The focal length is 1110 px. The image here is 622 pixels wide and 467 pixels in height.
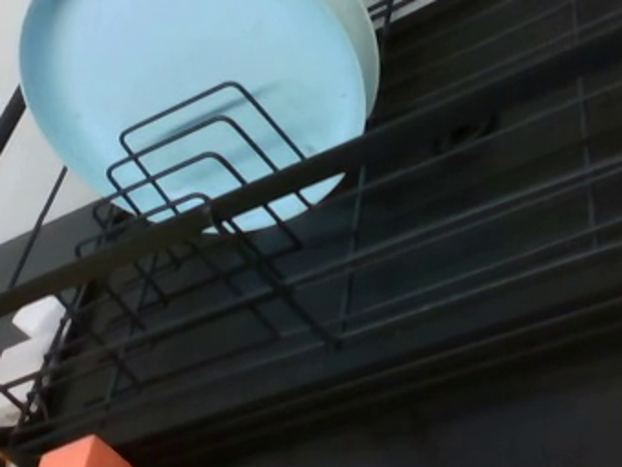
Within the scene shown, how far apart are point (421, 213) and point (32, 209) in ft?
1.44

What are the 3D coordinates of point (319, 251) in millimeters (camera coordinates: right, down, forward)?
(4, 10, 597)

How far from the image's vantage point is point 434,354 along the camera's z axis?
50.7cm

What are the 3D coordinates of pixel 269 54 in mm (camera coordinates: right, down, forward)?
(-22, -95, 581)

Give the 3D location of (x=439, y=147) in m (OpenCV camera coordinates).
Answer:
(0.069, -0.046, 0.595)

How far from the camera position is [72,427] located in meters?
0.61

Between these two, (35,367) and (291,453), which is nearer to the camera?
(291,453)

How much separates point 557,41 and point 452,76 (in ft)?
0.21

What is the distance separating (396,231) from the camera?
572 millimetres

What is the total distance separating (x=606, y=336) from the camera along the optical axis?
0.47 m

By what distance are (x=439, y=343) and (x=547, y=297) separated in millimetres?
53

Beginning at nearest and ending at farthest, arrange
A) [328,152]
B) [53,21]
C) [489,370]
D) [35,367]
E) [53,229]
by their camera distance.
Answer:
1. [328,152]
2. [489,370]
3. [53,21]
4. [35,367]
5. [53,229]

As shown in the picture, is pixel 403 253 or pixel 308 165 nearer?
pixel 308 165

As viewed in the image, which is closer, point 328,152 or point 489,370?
point 328,152

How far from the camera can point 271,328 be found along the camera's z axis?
558 mm

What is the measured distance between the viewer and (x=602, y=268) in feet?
1.56

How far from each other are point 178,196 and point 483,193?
180mm

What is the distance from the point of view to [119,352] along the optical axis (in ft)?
2.07

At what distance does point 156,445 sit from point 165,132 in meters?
0.17

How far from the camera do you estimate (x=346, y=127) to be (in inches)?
23.28

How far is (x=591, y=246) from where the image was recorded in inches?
19.10

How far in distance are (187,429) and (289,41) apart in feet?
0.68

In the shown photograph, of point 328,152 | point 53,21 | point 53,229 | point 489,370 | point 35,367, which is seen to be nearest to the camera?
point 328,152
